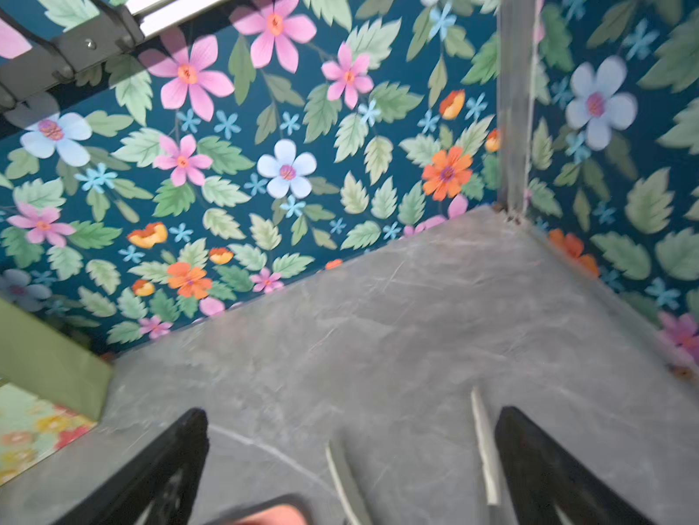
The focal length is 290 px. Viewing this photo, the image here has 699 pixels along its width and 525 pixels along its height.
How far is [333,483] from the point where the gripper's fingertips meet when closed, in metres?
0.280

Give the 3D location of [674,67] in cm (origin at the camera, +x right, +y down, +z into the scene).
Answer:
(27.2, -15.4, 23.9)

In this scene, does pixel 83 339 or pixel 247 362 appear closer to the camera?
pixel 247 362

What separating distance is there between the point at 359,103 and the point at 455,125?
154 mm

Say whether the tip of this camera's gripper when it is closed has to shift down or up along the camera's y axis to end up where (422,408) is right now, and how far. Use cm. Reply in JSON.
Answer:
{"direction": "down", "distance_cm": 10.5}

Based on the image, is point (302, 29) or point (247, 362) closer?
point (302, 29)

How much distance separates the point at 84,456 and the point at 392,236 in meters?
0.590

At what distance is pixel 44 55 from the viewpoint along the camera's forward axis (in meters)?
0.302

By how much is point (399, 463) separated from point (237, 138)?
1.422ft

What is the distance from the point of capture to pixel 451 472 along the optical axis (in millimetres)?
288

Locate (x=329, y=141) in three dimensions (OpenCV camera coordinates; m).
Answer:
(-0.030, -0.171, 0.441)

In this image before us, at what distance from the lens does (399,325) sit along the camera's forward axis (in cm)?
41.7

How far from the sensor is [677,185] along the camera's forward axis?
272 mm

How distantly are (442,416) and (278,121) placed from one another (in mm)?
408

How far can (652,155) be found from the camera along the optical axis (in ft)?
0.934

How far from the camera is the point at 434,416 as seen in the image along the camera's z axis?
1.068 ft

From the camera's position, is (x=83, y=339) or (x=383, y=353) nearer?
(x=383, y=353)

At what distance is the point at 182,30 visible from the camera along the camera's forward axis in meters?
0.339

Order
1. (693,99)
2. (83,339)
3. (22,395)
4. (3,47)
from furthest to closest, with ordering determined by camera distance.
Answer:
(83,339) > (22,395) > (3,47) > (693,99)

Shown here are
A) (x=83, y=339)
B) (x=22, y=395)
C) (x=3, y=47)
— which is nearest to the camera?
(x=3, y=47)

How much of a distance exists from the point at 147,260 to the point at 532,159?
2.164 feet

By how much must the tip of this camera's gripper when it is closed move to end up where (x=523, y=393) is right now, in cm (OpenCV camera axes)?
(18.2, 8.0, 21.5)

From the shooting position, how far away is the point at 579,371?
307 millimetres

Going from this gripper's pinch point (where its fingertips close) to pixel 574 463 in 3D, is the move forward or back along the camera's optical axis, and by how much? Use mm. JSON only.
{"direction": "back", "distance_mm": 19}

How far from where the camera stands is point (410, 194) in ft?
1.678

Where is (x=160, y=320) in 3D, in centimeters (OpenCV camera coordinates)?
(-37.6, 10.7, 59.2)

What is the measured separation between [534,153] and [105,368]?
81.9 cm
